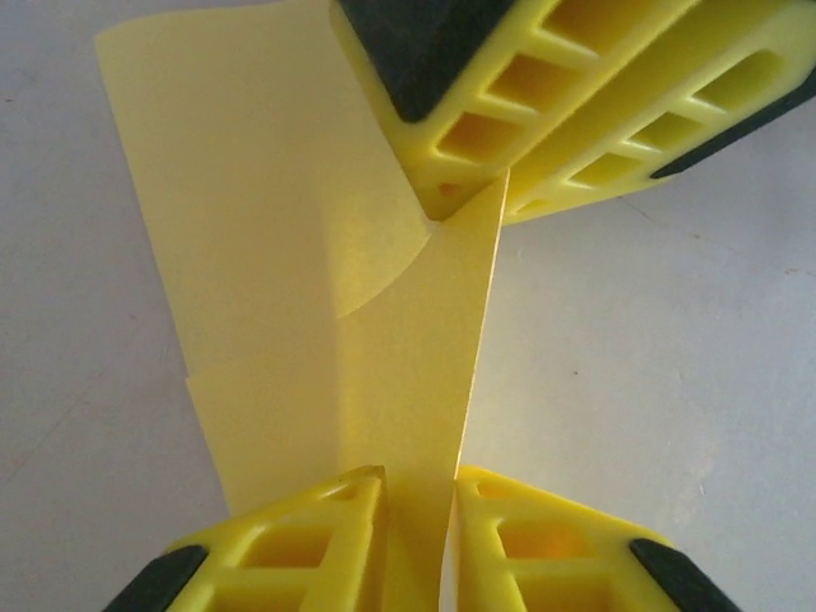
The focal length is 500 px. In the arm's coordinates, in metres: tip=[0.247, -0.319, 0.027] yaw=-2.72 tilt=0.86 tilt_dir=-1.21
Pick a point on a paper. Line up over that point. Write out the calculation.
Paper: pixel (327, 306)
Where the gripper would land: (417, 491)
Error right in the picture ≈ -0.020 m
Error up in the picture ≈ 0.042 m
Picture right, in the arm's axes = (cos(yaw), sin(yaw)) = (cos(-2.72), sin(-2.72)) = (-0.912, -0.409)
Picture up, in the arm's axes = (-sin(yaw), cos(yaw)) = (0.409, -0.912)
Move = error right × picture right + error up × picture up = -0.020 × (-0.912, -0.409) + 0.042 × (0.409, -0.912) = (0.035, -0.030) m
Target = tip + move = (0.247, -0.319) + (0.035, -0.030) = (0.282, -0.349) m
Distance to move = √(0.035² + (-0.030)²) = 0.046 m
Lined up before the move (within 0.02 m)? 0.046 ≥ 0.02, so no
